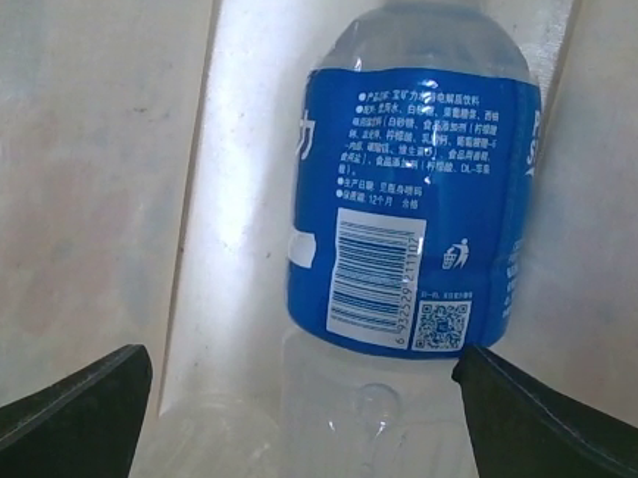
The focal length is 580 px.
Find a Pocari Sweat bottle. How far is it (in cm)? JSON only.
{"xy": [416, 153], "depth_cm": 13.0}
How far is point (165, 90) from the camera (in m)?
0.183
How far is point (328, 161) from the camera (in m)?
0.139
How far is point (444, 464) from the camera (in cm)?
16.6
